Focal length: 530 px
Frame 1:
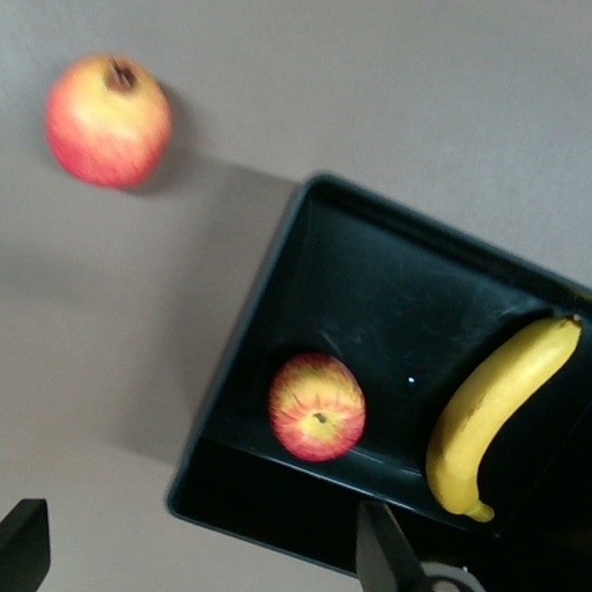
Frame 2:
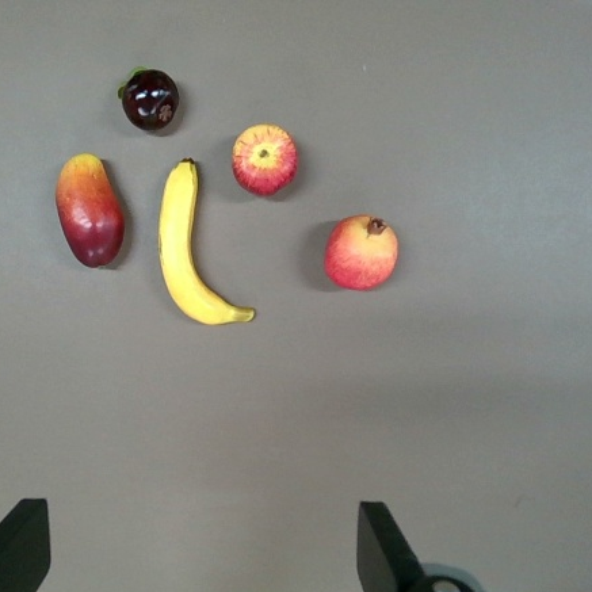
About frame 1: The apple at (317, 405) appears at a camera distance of 14.4 inches.
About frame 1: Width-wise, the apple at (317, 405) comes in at 2.7 inches.
